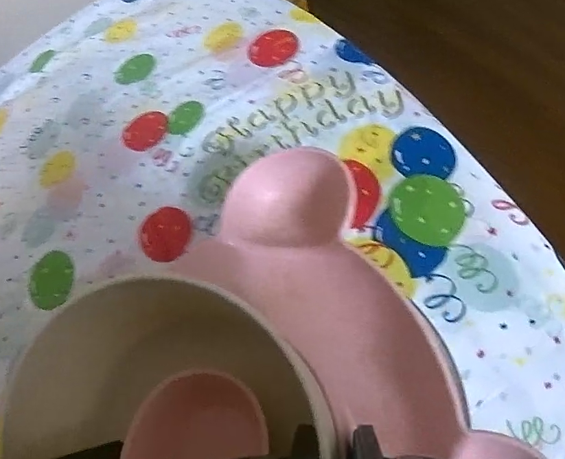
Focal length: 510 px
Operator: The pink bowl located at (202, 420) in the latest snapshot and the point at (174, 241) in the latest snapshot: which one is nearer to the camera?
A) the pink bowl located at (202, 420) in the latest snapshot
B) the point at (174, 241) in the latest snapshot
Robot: A
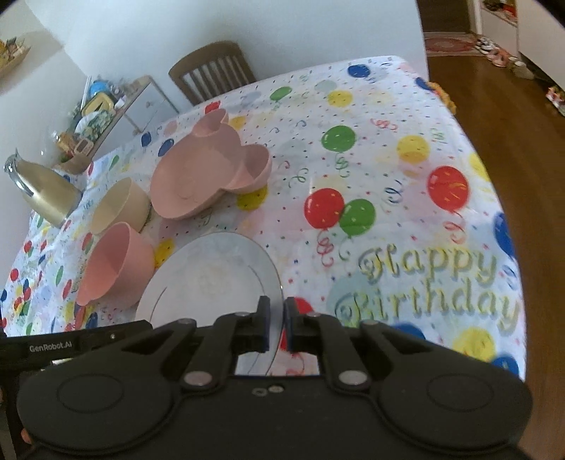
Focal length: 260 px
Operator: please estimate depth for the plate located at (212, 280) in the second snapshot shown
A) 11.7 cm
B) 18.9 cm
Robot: B
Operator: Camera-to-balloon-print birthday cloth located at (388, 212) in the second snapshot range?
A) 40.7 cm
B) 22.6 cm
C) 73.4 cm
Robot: B
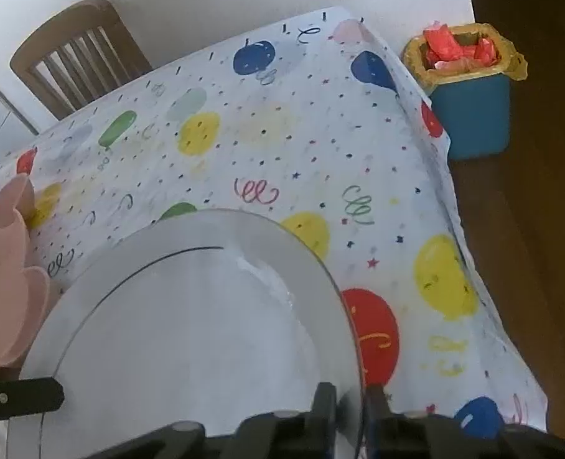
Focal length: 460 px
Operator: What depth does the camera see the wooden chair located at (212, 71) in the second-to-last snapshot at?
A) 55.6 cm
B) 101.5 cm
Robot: B
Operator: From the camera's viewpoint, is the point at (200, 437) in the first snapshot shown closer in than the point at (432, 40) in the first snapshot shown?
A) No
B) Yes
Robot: B
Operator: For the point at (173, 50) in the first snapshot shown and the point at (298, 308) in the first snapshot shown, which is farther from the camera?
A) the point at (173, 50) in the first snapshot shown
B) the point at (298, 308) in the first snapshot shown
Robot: A
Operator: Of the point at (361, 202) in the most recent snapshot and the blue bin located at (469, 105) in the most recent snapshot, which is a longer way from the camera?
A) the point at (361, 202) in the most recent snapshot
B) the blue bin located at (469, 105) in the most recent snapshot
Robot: B
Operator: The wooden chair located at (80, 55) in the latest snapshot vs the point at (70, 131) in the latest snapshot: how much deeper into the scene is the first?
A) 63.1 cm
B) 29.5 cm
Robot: A
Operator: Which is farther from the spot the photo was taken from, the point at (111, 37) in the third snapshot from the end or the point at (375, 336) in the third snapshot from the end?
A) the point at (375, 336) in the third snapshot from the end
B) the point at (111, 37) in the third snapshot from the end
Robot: B
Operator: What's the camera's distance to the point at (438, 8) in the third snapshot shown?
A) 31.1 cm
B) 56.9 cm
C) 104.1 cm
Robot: C
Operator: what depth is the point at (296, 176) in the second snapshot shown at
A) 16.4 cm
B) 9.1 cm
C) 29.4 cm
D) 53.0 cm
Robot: C
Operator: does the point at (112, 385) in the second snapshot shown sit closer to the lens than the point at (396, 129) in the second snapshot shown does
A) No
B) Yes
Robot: B
